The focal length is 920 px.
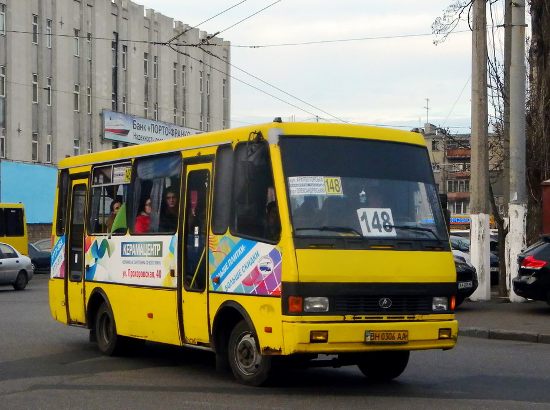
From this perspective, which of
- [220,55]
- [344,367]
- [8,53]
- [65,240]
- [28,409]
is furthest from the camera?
[220,55]

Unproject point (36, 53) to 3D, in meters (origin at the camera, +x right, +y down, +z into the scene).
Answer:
(-13.15, -8.31, 50.88)

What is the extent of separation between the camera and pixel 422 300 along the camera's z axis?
29.3 ft

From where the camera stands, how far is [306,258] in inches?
332

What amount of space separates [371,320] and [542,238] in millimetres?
10050

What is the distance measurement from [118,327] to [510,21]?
46.9 feet

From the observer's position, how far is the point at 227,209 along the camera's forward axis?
9.41 m

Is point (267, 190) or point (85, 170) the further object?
point (85, 170)

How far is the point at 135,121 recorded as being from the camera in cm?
5842

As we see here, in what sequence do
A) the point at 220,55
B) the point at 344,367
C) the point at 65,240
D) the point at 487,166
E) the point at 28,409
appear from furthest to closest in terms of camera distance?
the point at 220,55, the point at 487,166, the point at 65,240, the point at 344,367, the point at 28,409

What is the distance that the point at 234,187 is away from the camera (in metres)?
9.32

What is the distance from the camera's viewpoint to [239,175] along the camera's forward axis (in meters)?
9.30

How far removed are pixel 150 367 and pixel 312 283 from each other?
3396mm

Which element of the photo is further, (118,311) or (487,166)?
(487,166)

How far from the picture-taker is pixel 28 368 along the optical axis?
10.6m

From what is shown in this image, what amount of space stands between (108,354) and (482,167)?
10.3 meters

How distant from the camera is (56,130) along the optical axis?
52569 mm

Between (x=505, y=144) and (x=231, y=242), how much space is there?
17168mm

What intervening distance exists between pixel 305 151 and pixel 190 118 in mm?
58427

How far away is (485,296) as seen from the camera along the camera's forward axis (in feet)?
65.0

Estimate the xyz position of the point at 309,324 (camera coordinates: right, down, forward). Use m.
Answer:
(0.32, 1.08, 8.37)

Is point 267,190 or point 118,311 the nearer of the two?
point 267,190

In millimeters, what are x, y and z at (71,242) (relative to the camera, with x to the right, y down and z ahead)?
(-2870, 523, 12983)
